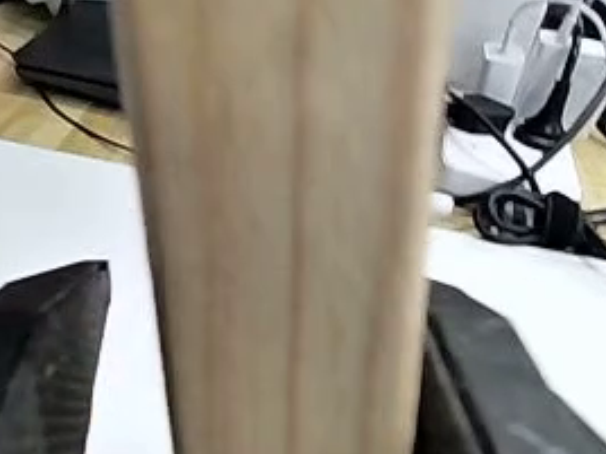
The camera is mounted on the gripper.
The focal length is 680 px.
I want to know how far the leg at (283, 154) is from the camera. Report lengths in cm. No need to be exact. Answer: Seen from the camera, the leg at (283, 154) lies at a depth of 5 cm.
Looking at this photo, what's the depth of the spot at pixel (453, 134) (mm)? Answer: The distance between the lens and the spot at pixel (453, 134) is 500 mm.
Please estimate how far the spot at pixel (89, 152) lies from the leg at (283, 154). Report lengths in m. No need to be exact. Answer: The distance of the spot at pixel (89, 152) from the leg at (283, 154) is about 0.42 m.
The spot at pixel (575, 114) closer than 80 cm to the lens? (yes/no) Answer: yes
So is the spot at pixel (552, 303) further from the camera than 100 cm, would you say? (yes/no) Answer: no
